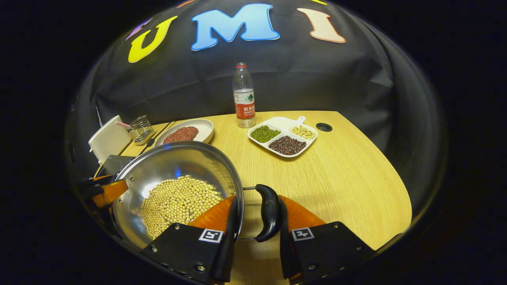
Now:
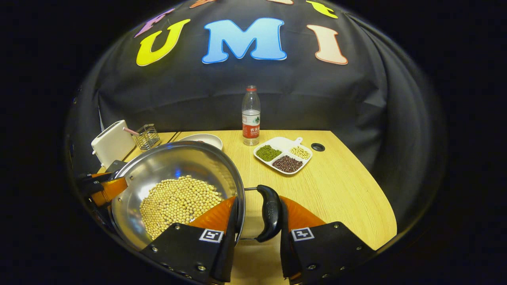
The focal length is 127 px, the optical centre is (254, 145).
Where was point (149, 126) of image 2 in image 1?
[142, 118]
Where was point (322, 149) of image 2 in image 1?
[329, 129]
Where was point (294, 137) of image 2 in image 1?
[296, 117]
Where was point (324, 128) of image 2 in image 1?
[330, 108]
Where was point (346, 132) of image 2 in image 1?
[354, 112]
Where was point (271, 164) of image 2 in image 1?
[267, 145]
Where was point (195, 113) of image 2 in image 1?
[188, 100]
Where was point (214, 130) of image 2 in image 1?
[207, 115]
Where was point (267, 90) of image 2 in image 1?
[262, 69]
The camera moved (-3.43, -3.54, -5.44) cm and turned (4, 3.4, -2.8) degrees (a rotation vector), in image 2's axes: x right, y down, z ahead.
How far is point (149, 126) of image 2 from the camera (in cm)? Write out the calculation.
Match in image 1: (142, 118)
Lens distortion: too large to triangulate
Estimated depth ≈ 39.1 cm
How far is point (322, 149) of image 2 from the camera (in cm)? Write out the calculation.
Match in image 1: (329, 129)
Lens distortion: too large to triangulate
Estimated depth ≈ 41.9 cm
